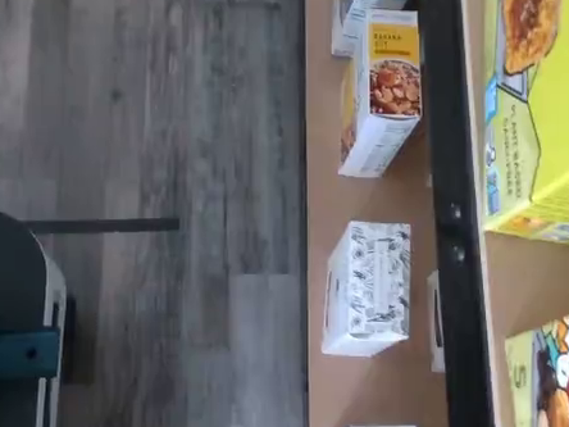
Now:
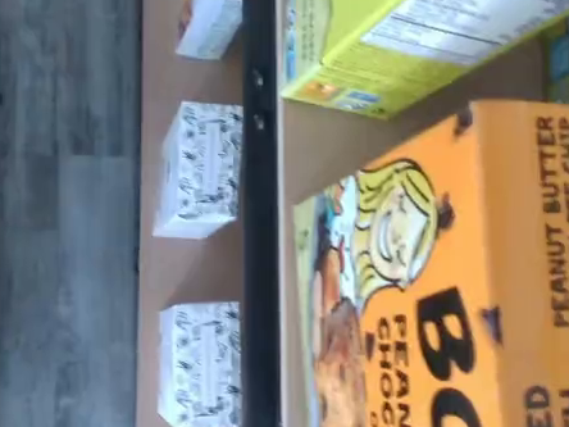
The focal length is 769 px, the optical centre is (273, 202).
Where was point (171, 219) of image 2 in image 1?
[341, 338]
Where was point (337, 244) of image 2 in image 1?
[566, 384]
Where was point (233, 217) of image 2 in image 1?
[405, 336]
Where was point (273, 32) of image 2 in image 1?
[469, 166]
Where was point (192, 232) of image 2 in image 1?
[362, 350]
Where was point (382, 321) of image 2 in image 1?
out of view
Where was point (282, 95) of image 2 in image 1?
[484, 228]
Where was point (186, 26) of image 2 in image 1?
[349, 149]
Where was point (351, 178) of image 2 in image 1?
out of view
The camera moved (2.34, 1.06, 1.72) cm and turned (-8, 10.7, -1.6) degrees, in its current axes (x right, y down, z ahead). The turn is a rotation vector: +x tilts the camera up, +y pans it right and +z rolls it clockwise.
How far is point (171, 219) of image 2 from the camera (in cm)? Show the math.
Same point in image 1: (341, 338)
Lens distortion: small
Corrected for the turn = (341, 338) rotated by (8, -10.7, 1.6) degrees = (195, 229)
Shift in x = 195 − 171 = 24 px
Pixels from centre = 195 − 273 = -78 px
Depth = (focal length × move right − pixels from centre × move ahead) ÷ shift = (769 × 2.34 − (-78) × 1.72) ÷ 24 = (1799.46 − (-134.16)) ÷ 24 = 1933.62 ÷ 24 = 80.6 cm
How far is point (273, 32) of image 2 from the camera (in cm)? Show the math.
Same point in image 1: (469, 166)
Lens distortion: small
Corrected for the turn = (469, 166) rotated by (8, -10.7, 1.6) degrees = (325, 63)
Shift in x = 325 − 273 = 52 px
Pixels from centre = 325 − 273 = 52 px
Depth = (focal length × move right − pixels from centre × move ahead) ÷ shift = (769 × 2.34 − 52 × 1.72) ÷ 52 = (1799.46 − 89.44) ÷ 52 = 1710.02 ÷ 52 = 32.9 cm
